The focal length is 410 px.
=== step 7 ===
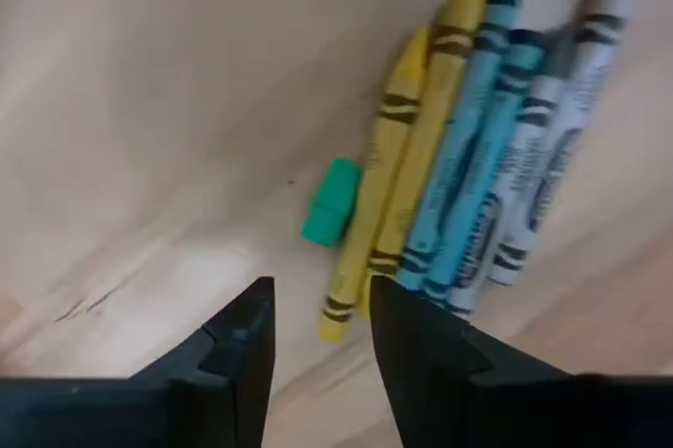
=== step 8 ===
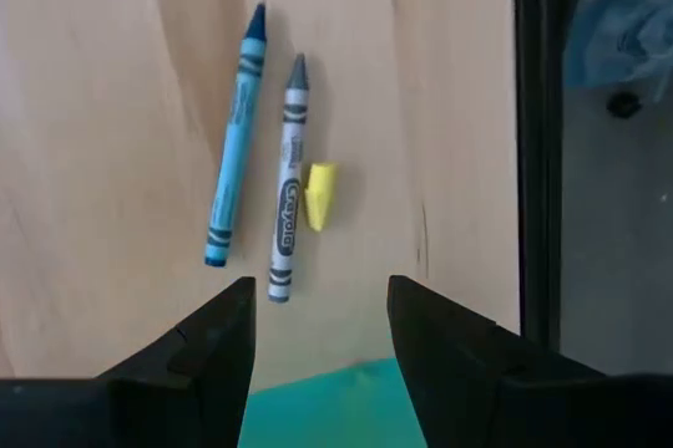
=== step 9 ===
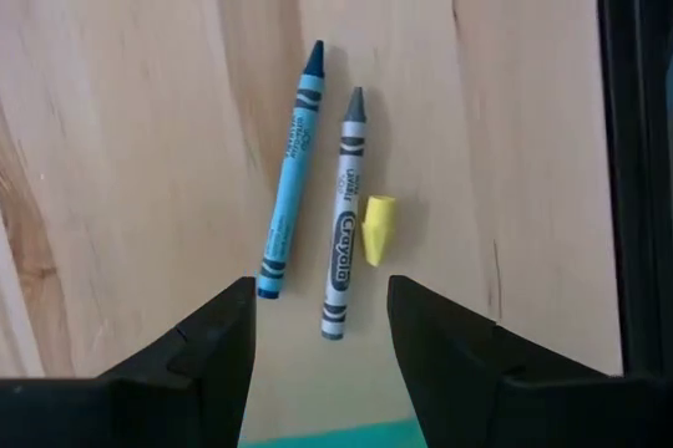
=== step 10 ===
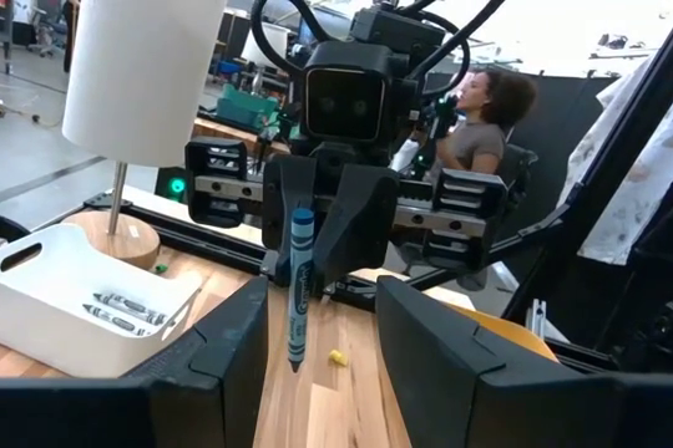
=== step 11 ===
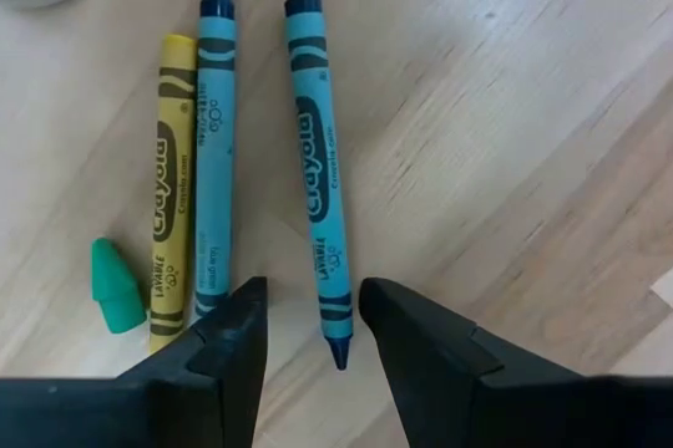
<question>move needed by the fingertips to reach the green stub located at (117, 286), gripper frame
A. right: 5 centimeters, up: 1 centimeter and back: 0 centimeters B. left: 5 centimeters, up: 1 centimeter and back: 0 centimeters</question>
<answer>B.</answer>
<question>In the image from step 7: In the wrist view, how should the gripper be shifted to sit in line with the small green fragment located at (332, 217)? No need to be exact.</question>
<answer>right: 0 centimeters and up: 2 centimeters</answer>
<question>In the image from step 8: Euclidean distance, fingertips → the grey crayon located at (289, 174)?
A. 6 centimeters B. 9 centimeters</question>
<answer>A.</answer>
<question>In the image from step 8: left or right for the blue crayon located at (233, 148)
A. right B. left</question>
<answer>B.</answer>
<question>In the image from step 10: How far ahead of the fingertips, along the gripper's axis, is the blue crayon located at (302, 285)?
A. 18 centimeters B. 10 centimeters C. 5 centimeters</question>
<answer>C.</answer>
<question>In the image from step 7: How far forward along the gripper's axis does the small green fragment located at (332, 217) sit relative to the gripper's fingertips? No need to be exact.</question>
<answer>1 centimeter</answer>
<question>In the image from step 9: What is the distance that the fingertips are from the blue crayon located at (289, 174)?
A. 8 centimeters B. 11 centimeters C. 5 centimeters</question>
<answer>C.</answer>
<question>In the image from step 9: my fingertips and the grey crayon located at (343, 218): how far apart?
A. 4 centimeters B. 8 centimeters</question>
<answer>A.</answer>
